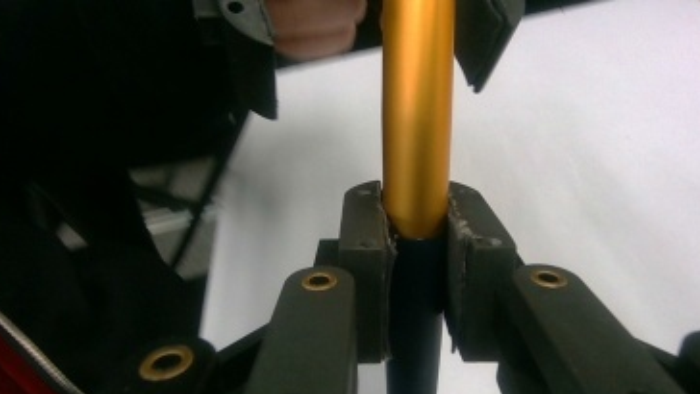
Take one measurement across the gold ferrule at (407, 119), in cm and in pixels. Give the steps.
True size ≈ 1.4 cm
Edge pixels: (383, 119), (450, 119)
Size in pixels = 450 − 383 = 67 px
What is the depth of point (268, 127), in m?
0.396
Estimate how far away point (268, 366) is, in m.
0.055
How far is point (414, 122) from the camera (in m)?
0.085
